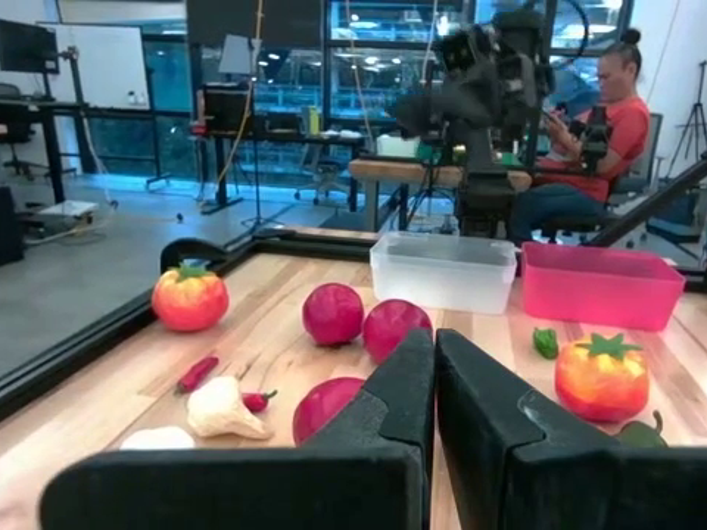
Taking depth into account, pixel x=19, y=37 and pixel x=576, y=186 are 3.72 m apart.
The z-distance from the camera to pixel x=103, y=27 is 3.99 m.
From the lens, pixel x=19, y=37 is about 3.41 m away.
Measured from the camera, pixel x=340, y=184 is 4.29 m away.
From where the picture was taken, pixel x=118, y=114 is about 4.09 m away.
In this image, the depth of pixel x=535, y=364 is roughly 0.47 m.
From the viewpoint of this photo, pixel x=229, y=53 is 3.82 m away.
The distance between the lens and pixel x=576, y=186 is 2.11 m.
